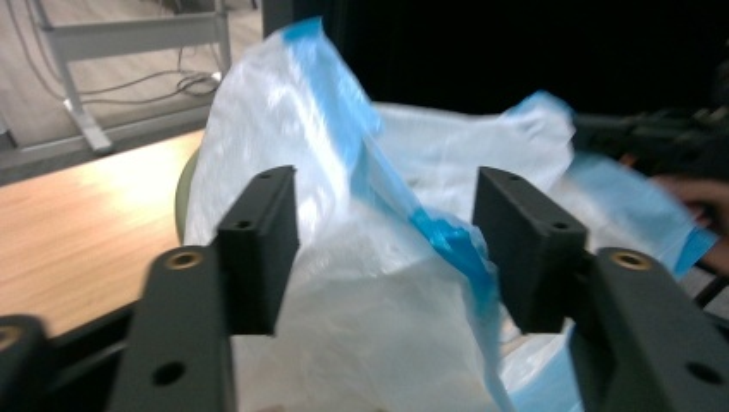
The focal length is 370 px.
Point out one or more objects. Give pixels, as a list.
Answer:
- bag [284, 95]

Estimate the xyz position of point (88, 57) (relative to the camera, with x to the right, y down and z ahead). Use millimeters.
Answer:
(-1185, -639, 1589)

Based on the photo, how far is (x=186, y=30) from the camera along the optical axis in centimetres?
180.7

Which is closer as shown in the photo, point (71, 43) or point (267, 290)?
point (267, 290)

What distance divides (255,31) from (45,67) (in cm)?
139.2

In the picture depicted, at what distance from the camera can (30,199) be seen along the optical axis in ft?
1.467

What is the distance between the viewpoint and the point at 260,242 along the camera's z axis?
0.260 ft

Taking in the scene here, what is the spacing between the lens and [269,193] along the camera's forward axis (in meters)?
0.095

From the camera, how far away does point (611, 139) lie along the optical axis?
0.256 m

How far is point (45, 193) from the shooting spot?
0.459m

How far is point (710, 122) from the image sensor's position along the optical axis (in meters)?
0.252

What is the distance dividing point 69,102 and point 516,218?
209.1 cm

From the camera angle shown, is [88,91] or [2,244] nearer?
[2,244]

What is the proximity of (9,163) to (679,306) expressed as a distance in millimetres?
1932

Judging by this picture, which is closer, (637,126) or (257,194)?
(257,194)

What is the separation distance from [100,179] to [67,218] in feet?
0.254

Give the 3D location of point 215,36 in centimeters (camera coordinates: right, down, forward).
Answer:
(-77.2, -88.0, 192.7)

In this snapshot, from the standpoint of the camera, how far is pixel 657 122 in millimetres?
266
